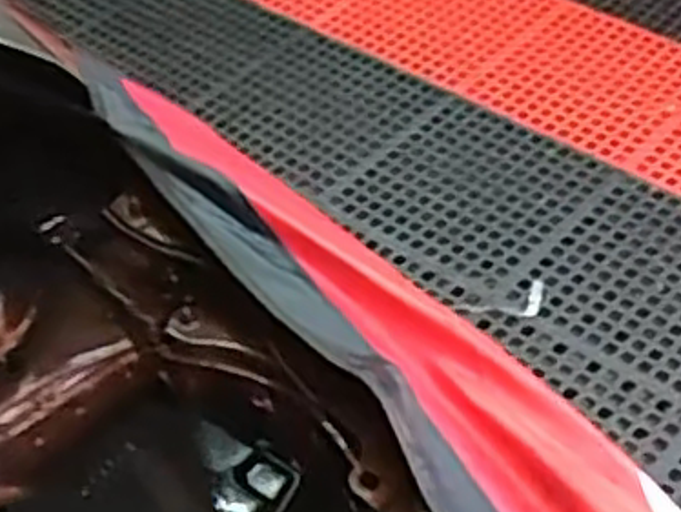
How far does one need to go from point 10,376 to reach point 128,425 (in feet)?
0.245

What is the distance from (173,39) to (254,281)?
68.70 inches

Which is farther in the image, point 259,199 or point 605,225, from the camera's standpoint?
point 605,225

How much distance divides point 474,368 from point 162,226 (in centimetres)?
21.6

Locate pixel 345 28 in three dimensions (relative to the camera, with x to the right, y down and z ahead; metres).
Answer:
(0.013, -0.461, 2.280)

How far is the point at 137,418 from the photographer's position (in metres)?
0.701

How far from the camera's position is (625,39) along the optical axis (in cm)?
213.8

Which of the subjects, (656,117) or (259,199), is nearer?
(259,199)

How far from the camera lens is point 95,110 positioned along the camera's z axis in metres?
0.711

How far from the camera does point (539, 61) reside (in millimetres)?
2122

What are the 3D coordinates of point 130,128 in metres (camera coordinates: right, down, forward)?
(-0.127, -0.078, 0.706)

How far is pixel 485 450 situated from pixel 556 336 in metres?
1.104

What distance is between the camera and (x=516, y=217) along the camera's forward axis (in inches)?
72.64

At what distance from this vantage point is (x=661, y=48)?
2.110m

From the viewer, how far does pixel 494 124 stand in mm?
2008

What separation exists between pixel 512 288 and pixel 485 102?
458mm

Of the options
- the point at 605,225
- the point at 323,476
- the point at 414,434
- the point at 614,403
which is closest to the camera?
the point at 414,434

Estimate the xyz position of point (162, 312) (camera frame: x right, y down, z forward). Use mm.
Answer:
(-111, 36, 717)

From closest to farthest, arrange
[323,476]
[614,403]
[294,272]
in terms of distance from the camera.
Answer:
[294,272], [323,476], [614,403]

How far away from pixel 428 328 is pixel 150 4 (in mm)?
1916

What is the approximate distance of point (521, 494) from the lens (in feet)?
1.915

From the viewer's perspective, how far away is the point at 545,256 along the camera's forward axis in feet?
5.800

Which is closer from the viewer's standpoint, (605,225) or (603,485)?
(603,485)
